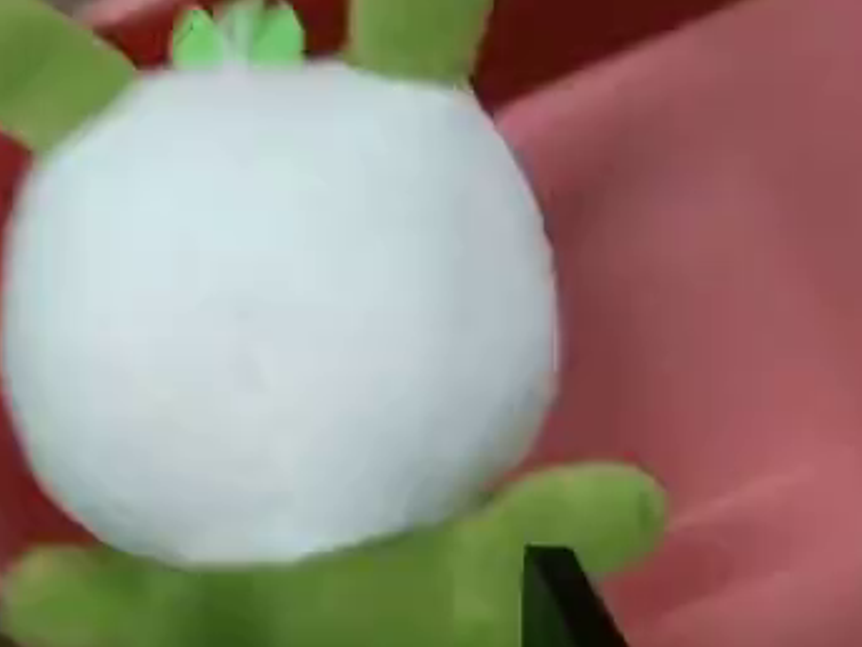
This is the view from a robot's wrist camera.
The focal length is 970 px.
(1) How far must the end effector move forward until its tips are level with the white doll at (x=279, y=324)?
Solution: 0.043 metres forward.
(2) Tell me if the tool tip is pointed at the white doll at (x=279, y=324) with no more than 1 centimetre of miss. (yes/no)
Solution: No
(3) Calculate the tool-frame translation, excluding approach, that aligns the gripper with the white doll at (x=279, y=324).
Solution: 0.005 metres right / 0.028 metres up.
